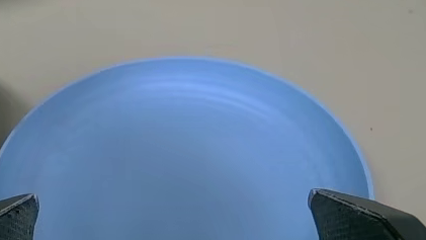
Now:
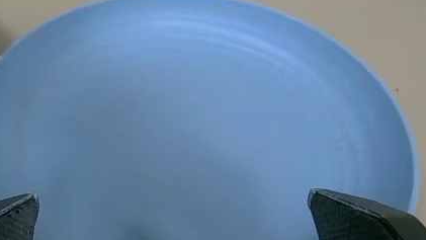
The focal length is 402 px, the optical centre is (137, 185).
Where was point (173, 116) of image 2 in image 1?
[166, 170]
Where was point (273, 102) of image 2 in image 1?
[256, 151]
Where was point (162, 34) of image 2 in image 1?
[156, 96]
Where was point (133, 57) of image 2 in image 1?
[130, 117]
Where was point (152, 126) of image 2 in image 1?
[147, 179]
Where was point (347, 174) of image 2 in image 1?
hidden
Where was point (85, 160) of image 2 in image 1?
[88, 214]
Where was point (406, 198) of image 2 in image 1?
hidden
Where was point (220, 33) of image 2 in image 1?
[207, 91]
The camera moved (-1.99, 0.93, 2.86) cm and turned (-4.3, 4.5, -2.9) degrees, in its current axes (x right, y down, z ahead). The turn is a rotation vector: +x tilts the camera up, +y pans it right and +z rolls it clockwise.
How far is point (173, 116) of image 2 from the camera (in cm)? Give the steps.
Same point in image 1: (166, 170)
Lens distortion: small
Without the rotation = (166, 170) rotated by (4.3, -4.5, 2.9) degrees = (136, 140)
Disparity in x = 136 - 173 = -37 px
Pixels from centre = 136 - 137 = -1 px
Depth = (focal length * move right - pixels from centre * move ahead) / disparity = (402 * (-1.99) - (-1) * 2.86) / (-37) = (-799.98 - (-2.86)) / (-37) = -797.12 / (-37) = 21.5 cm
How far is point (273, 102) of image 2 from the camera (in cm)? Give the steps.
Same point in image 1: (256, 151)
Lens distortion: small
Without the rotation = (256, 151) rotated by (4.3, -4.5, 2.9) degrees = (226, 127)
Disparity in x = 226 - 273 = -47 px
Pixels from centre = 226 - 137 = 89 px
Depth = (focal length * move right - pixels from centre * move ahead) / disparity = (402 * (-1.99) - 89 * 2.86) / (-47) = (-799.98 - 254.54) / (-47) = -1054.52 / (-47) = 22.4 cm
